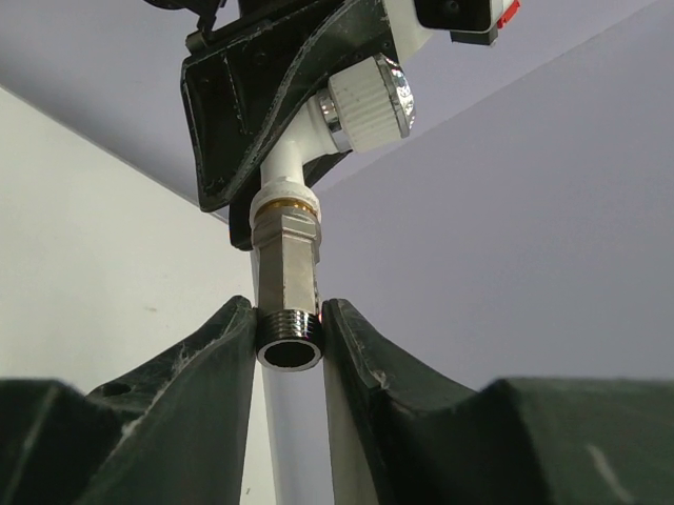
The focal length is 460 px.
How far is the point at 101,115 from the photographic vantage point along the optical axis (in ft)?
2.396

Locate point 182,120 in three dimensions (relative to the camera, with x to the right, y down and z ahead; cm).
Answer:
(-27.1, -23.2, 77.4)

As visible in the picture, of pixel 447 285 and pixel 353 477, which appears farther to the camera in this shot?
pixel 447 285

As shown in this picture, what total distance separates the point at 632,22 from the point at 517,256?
425 millimetres

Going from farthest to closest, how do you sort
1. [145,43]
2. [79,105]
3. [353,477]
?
[79,105]
[145,43]
[353,477]

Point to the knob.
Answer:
[371,101]

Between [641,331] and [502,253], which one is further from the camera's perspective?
[502,253]

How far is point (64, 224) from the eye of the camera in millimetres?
609

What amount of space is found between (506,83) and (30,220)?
80.8 cm

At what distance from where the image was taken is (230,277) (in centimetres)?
90.6

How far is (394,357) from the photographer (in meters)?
0.095

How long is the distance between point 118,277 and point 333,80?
575 mm

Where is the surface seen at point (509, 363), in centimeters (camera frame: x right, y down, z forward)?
(24.9, 16.2, 68.6)

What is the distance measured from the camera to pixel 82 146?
70.2 centimetres

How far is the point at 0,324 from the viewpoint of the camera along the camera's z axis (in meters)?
0.479

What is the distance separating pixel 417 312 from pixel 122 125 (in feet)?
1.978

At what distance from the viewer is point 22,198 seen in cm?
56.8

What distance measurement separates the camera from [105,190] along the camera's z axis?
27.73 inches
